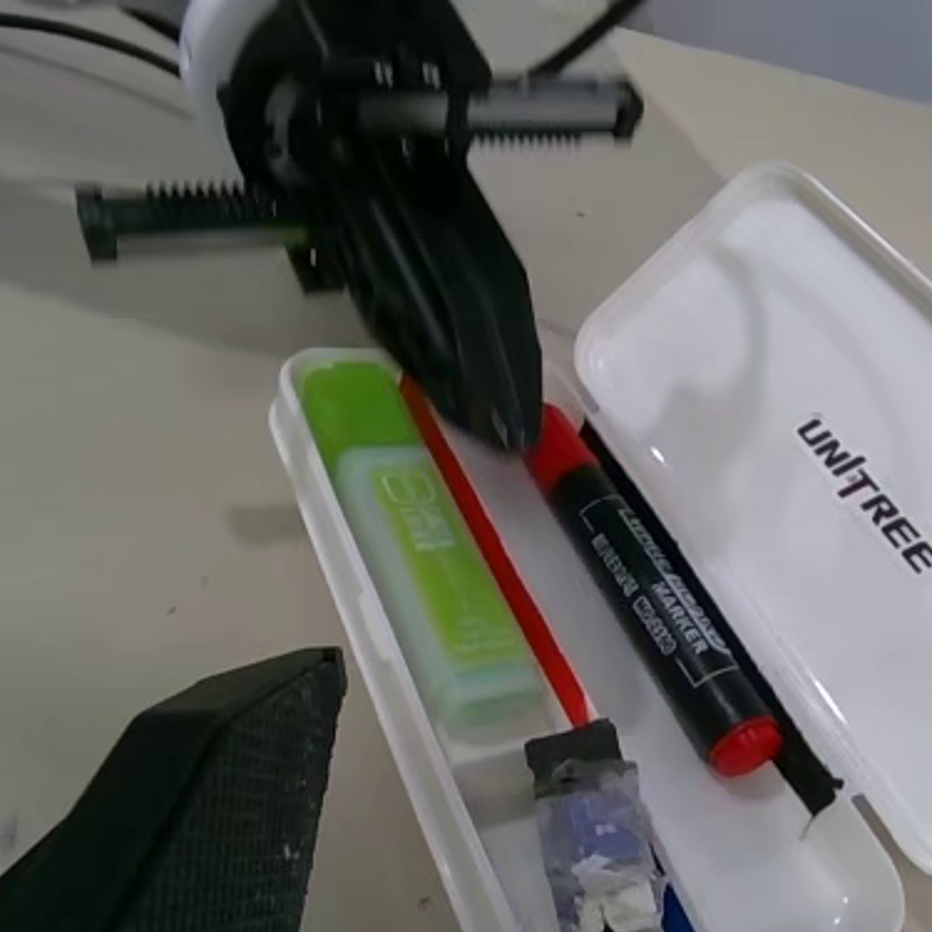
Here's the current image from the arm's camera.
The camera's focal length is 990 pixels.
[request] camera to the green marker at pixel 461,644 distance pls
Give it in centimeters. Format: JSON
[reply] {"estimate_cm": 21.0}
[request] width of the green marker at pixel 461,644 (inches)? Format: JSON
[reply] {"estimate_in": 1.0}
